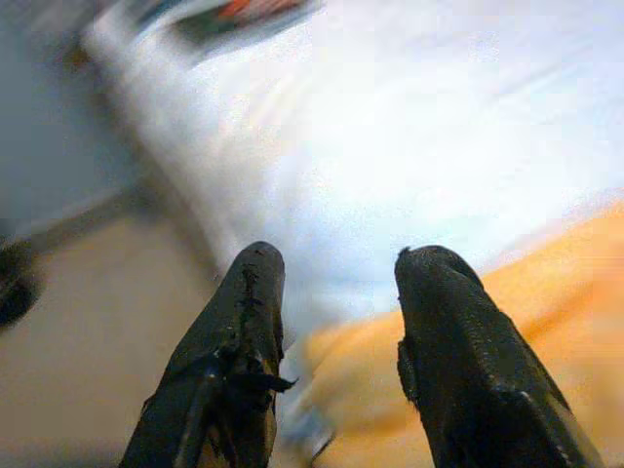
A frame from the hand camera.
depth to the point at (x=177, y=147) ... 0.49 m.
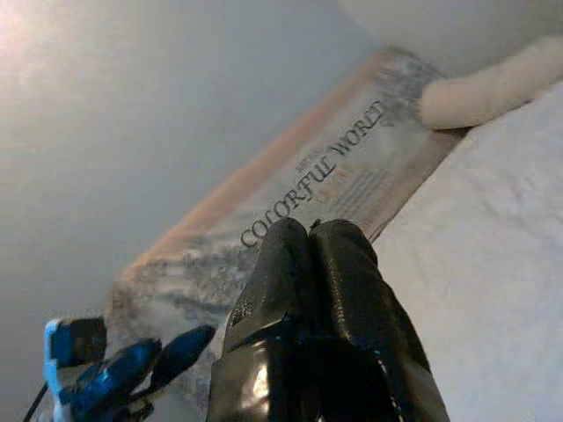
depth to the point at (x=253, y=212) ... 1.17 m.
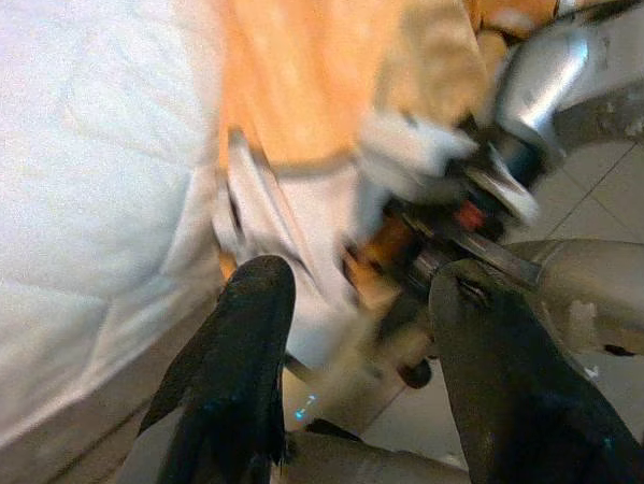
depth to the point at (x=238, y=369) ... 0.06 m.
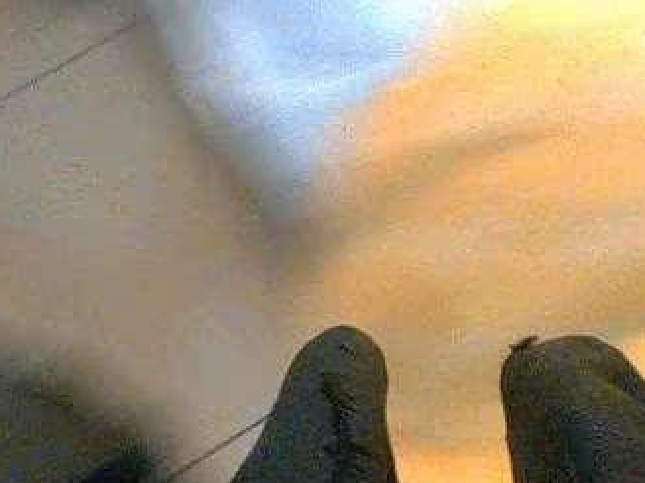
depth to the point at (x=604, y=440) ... 0.07 m.
